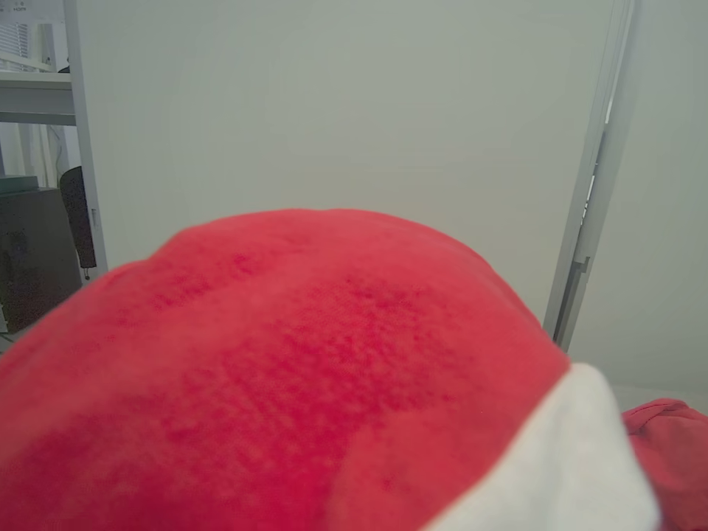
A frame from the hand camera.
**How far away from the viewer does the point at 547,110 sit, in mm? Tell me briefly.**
Relative to the camera, the point at 547,110 sits at a depth of 623mm.

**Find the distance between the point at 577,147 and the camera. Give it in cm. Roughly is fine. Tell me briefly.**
The camera sees the point at 577,147 at a depth of 64cm.

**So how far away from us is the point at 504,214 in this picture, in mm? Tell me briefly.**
The point at 504,214 is at a depth of 692mm.

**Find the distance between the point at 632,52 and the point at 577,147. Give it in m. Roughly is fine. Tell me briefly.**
Straight-line distance, the point at 632,52 to the point at 577,147: 0.18m.

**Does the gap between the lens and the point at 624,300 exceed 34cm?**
yes

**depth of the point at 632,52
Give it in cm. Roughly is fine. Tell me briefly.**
From where the picture was taken, the point at 632,52 is about 57cm away.

